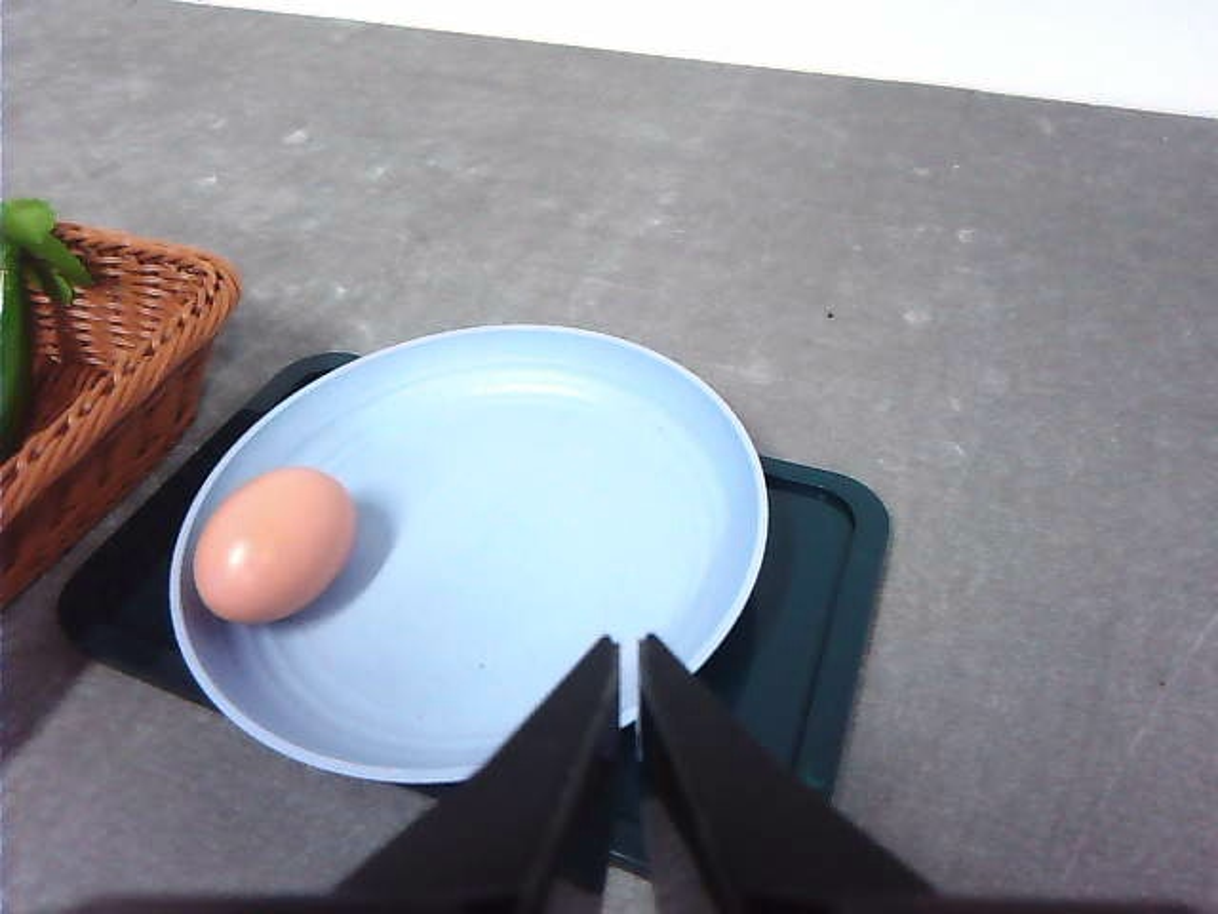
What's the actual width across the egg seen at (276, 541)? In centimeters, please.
6

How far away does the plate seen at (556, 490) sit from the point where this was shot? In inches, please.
13

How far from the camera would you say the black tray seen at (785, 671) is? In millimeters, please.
277

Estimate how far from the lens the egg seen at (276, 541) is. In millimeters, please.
270

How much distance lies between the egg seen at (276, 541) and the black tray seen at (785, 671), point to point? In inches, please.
7

